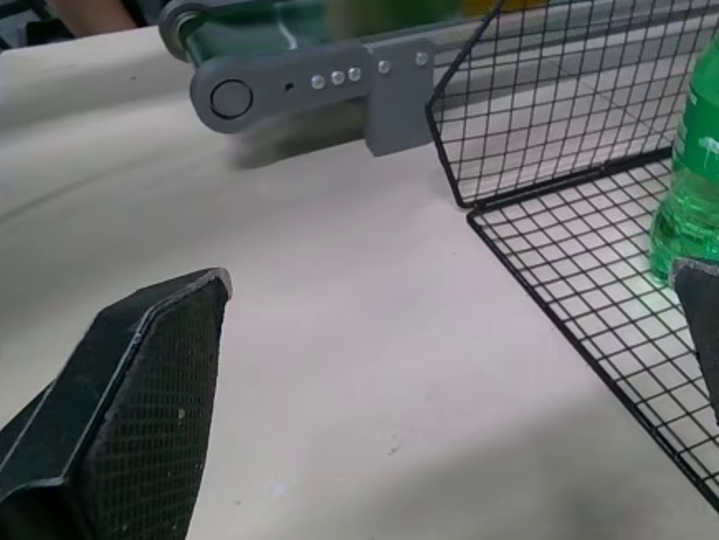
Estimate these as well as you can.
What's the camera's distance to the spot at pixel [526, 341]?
282 mm
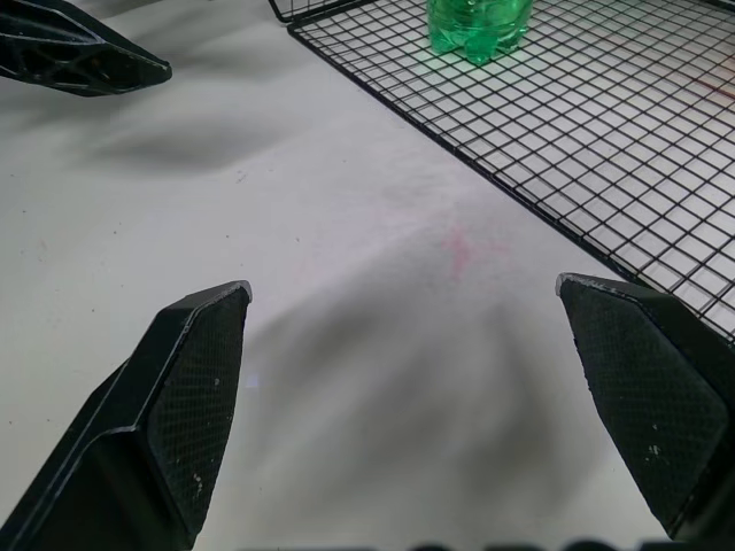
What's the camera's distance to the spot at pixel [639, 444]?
75 mm
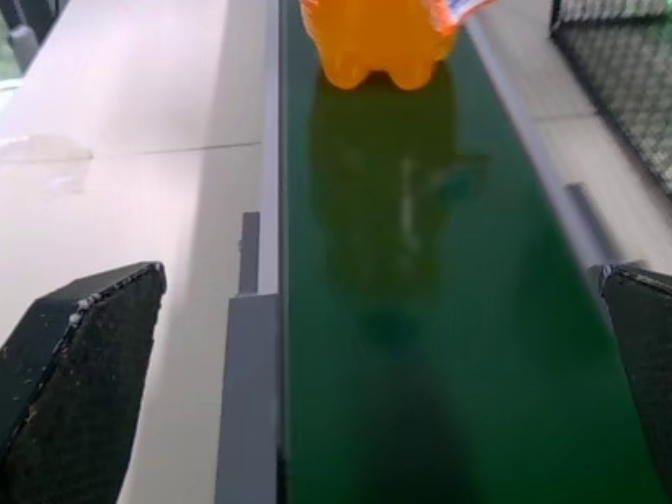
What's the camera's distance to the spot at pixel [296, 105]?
224 mm
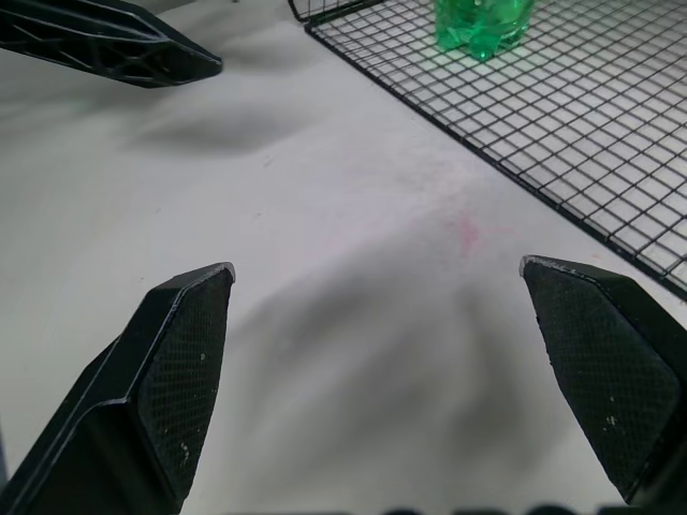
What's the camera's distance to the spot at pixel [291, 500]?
120 mm
